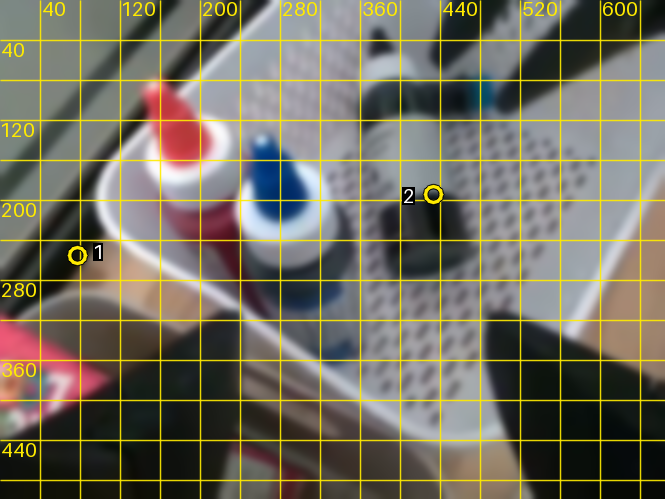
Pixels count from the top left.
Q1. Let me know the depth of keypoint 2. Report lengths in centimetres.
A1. around 23.1 cm

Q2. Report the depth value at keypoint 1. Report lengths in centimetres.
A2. around 26.4 cm

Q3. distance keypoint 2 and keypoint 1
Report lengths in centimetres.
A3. around 16.7 cm

